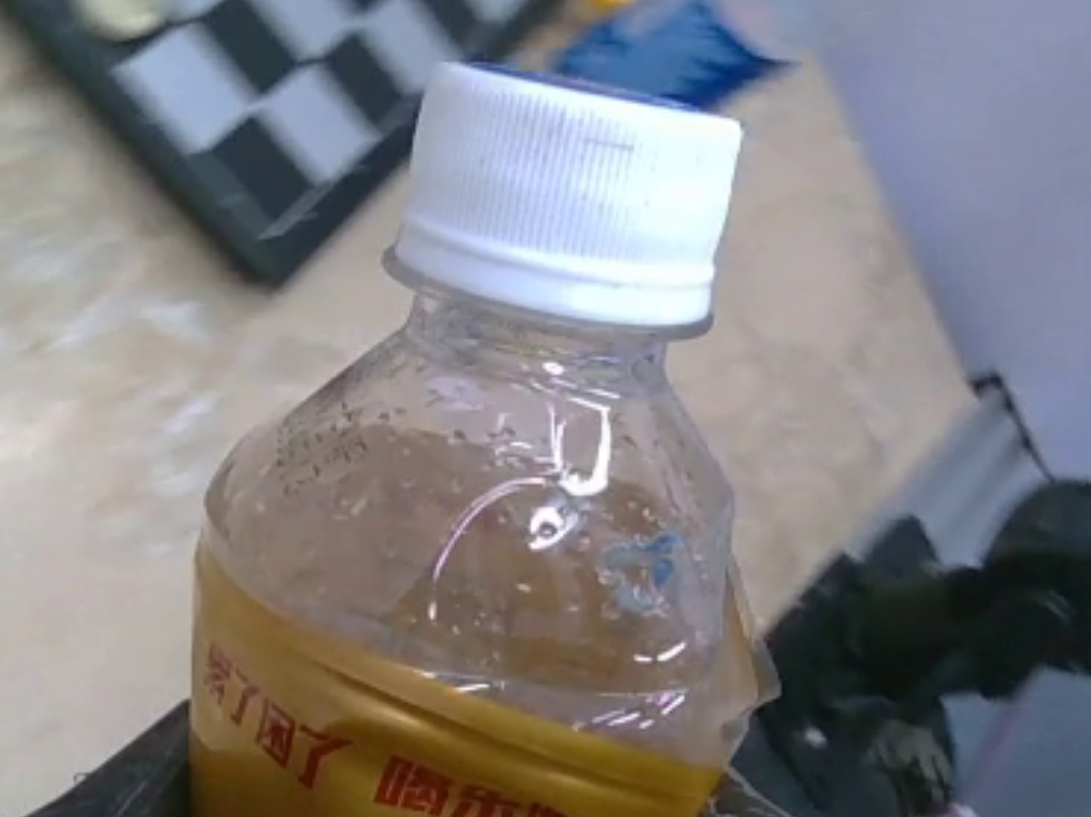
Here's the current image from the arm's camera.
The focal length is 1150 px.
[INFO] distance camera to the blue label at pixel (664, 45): 41 centimetres.
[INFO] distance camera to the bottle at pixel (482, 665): 10 centimetres.
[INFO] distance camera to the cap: 10 centimetres.
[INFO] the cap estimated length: 3 centimetres.
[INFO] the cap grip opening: 2 centimetres.
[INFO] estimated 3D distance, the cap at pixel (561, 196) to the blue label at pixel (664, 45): 34 centimetres.
